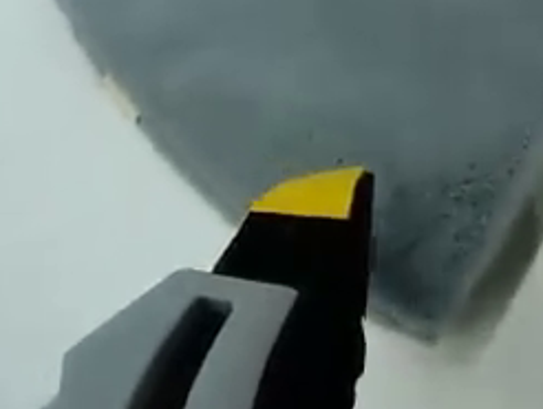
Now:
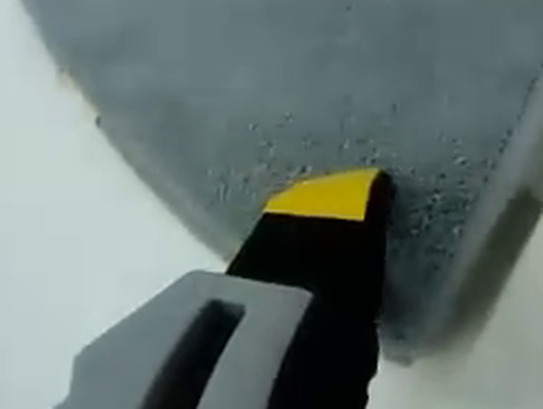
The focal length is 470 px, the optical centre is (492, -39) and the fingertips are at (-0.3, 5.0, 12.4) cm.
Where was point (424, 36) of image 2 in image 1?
[450, 42]
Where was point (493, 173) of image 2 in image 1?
[517, 168]
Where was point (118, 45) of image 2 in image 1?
[154, 45]
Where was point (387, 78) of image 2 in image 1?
[414, 81]
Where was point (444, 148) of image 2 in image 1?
[467, 146]
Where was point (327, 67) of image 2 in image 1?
[363, 71]
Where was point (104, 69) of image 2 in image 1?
[142, 69]
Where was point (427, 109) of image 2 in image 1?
[451, 110]
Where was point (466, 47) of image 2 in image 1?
[493, 53]
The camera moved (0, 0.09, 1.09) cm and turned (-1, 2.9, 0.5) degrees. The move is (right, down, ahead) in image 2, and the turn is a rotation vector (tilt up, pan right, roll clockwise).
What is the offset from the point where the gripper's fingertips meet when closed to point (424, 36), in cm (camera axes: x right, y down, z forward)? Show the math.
Same point in image 1: (450, 42)
Lens distortion: small
Corrected for the turn = (450, 42) rotated by (1, -2.9, -0.5) degrees = (427, 34)
Parallax in x = 427 - 424 = 3 px, too small to triangulate
Estimated depth ≈ 16.0 cm
Right of the camera = (x - centre x) × depth / focal length = (424 - 492) × 16.0 / 470 = -2.3 cm
Down from the camera = (y - centre y) × depth / focal length = (36 - (-39)) × 16.0 / 470 = 2.6 cm
From the fingertips = (right, down, depth) - fingertips = (-2.3, 2.6, 16.0) - (-0.3, 5.0, 12.4) = (-2.0, -2.4, 3.6) cm
Is that point where the fingertips would close? no
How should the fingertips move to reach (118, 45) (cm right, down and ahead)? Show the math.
Same point in image 1: (154, 45)
Lens distortion: too large to triangulate
Estimated depth ≈ 15.5 cm
Right of the camera ≈ -16.5 cm
Down from the camera ≈ 3.7 cm
From the fingertips = (right, down, depth) - fingertips = (-16.5, 3.7, 15.5) - (-0.3, 5.0, 12.4) = (-16.2, -1.3, 3.1) cm
Is that point where the fingertips would close? no
